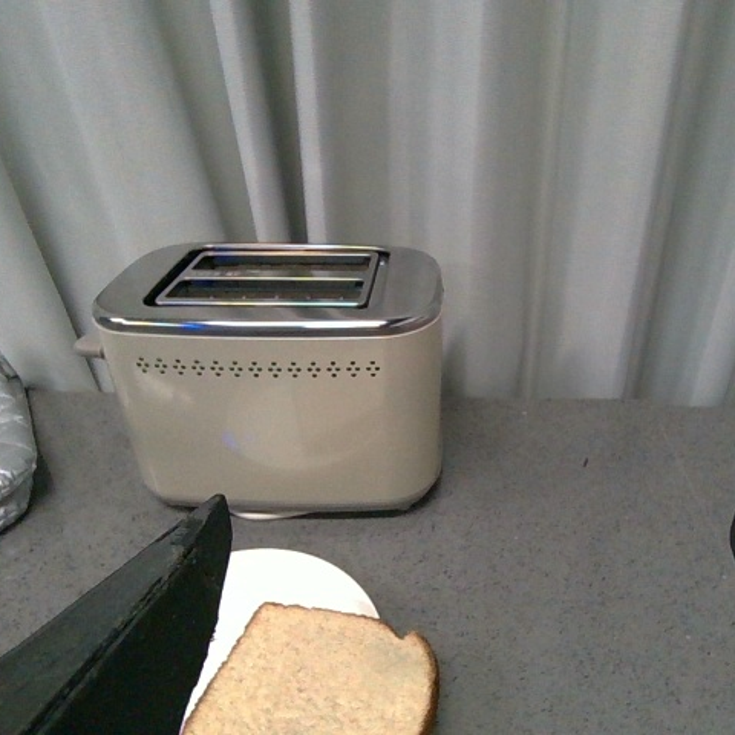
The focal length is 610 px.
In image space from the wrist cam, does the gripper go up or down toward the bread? down
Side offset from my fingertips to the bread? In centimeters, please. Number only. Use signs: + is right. -7.5
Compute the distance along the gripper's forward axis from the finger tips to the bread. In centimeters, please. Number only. 14.7
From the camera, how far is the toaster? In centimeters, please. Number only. 41.7
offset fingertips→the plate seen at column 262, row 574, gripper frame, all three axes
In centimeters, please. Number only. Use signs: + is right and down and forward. (-12.1, +27.4, +23.0)
